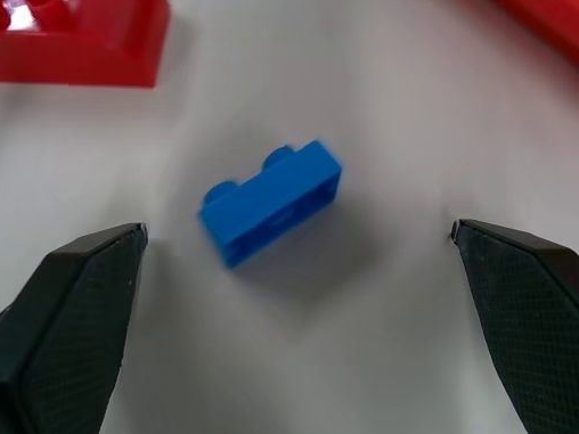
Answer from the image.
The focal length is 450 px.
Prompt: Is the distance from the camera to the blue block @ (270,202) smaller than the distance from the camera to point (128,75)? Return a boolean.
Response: true

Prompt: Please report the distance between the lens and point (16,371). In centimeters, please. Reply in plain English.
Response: The camera is 5.5 centimeters from point (16,371).

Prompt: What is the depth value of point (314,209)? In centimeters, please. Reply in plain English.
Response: It's about 10.5 centimeters away.

